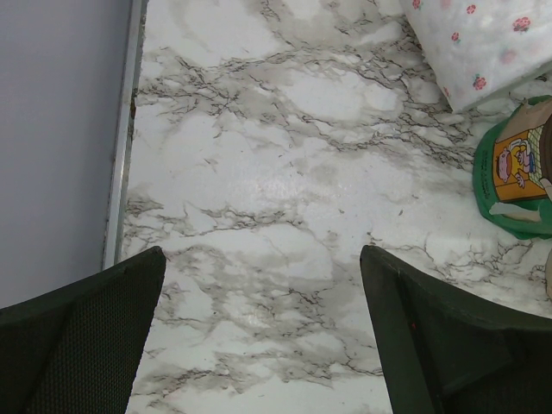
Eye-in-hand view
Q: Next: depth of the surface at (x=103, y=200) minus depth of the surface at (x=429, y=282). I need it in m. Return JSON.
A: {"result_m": 0.27}
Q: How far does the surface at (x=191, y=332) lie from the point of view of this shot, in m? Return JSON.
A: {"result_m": 0.33}
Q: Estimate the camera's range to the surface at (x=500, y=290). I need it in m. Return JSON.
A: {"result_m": 0.31}
